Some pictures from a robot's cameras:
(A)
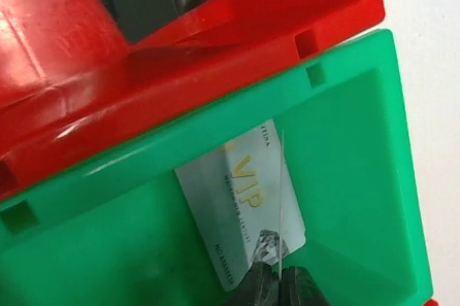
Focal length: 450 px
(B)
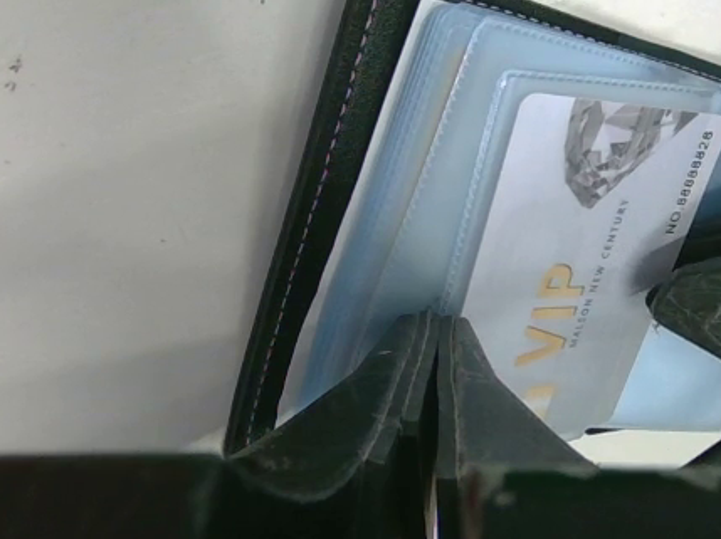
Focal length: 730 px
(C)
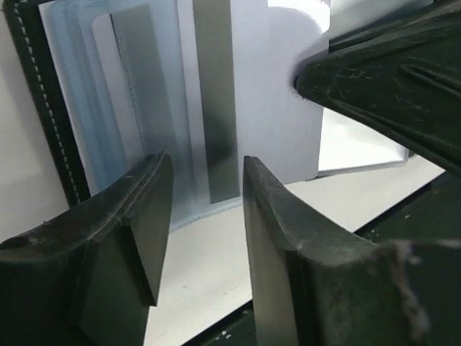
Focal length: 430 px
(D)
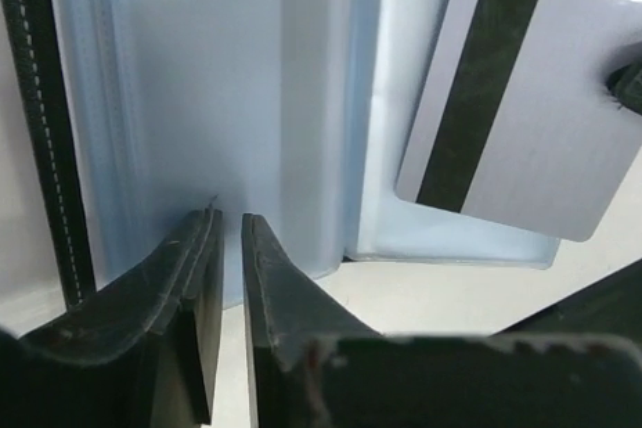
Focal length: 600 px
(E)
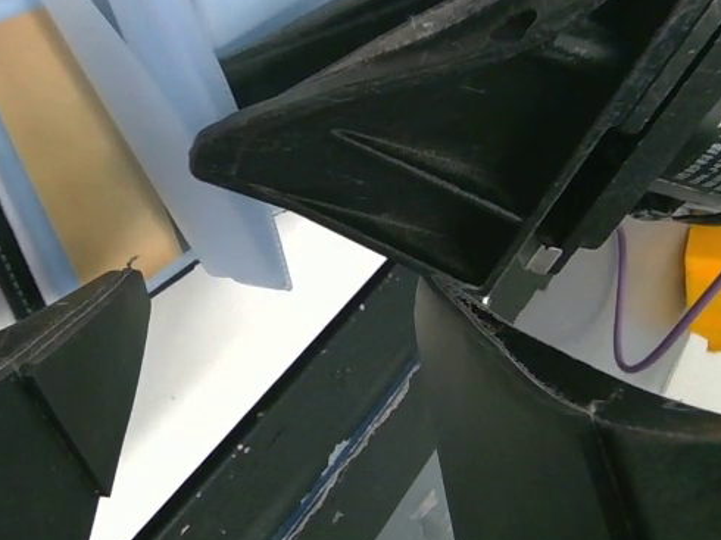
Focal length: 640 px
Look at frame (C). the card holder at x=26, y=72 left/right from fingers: left 5.3 centimetres
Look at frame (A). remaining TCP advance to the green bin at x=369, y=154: 4.6 centimetres
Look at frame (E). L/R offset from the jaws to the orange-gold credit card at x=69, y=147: left 6.0 centimetres
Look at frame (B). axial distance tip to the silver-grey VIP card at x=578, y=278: 1.5 centimetres
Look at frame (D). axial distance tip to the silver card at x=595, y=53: 2.6 centimetres
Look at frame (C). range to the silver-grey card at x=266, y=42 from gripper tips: 4.8 centimetres
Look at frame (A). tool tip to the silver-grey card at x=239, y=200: 7.7 centimetres
